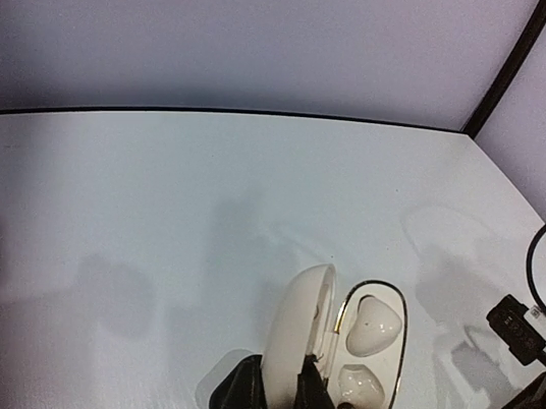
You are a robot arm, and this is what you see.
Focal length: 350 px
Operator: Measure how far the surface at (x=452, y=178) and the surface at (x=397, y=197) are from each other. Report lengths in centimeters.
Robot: Around 17.9 cm, point to point.
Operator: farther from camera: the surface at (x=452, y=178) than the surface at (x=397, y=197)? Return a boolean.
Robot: true
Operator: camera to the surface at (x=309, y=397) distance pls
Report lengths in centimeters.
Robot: Roughly 7.3 cm from the viewpoint.
